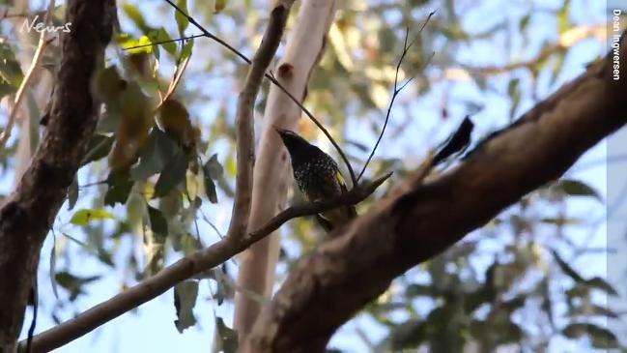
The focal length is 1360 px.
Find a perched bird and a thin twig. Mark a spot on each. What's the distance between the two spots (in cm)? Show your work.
Perched bird: pixel (317, 178), depth ≈ 191.2 cm
Thin twig: pixel (396, 89), depth ≈ 133.3 cm
Difference across the image ≈ 11.6 cm
Depth difference = 191.2 − 133.3 = 57.9 cm
Total distance = √(difference across the image² + depth difference²) = √(11.6² + 57.9²) = 59.1 cm
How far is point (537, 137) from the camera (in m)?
1.014
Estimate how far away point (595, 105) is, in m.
1.004
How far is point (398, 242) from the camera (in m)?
1.040
